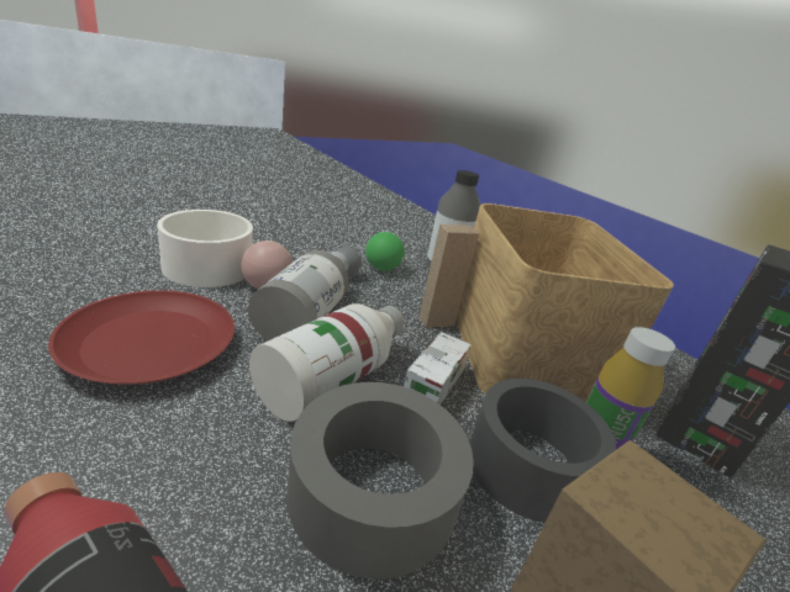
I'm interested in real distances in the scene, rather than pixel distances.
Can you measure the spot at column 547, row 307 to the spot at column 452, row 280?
around 13.4cm

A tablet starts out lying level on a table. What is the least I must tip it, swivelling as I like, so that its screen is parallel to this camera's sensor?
around 62°

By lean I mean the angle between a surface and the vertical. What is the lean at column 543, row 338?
around 0°

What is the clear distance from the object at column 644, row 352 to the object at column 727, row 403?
around 5.3cm

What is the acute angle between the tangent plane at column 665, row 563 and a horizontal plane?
around 0°

